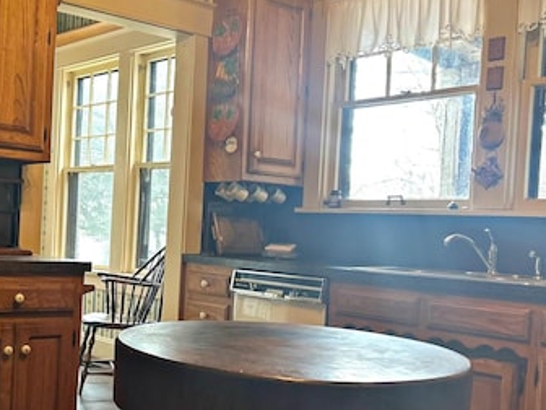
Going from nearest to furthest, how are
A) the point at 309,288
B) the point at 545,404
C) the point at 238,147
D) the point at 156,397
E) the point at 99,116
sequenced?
the point at 156,397 → the point at 545,404 → the point at 309,288 → the point at 238,147 → the point at 99,116

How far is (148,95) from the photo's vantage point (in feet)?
17.9

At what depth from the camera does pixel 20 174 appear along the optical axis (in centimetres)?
325

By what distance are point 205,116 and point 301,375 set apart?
3038 mm

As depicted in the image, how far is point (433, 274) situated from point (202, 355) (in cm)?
180

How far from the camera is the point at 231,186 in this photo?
4174 mm

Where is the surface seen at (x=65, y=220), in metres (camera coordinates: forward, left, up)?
(6.14, 1.76, -0.13)

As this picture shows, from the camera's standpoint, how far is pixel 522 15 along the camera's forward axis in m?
3.50

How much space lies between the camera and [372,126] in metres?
4.22

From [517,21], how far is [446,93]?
1.55 ft

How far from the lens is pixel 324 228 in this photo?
14.0ft

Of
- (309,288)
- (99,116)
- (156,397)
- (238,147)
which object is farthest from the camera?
(99,116)

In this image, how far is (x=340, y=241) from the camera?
13.7 feet

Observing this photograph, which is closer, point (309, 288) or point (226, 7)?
point (309, 288)

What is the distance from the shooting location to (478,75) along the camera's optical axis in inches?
147

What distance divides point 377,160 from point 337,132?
304 mm

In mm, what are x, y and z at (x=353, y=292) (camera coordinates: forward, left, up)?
(3231, -343, -378)

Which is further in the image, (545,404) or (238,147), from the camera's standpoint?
(238,147)

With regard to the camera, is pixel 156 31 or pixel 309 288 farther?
pixel 156 31

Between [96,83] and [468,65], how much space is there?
326 cm

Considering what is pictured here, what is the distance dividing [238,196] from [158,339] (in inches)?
102

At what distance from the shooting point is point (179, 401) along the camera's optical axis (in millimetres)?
1331

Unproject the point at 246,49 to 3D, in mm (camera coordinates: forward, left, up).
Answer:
(4057, 151, 834)
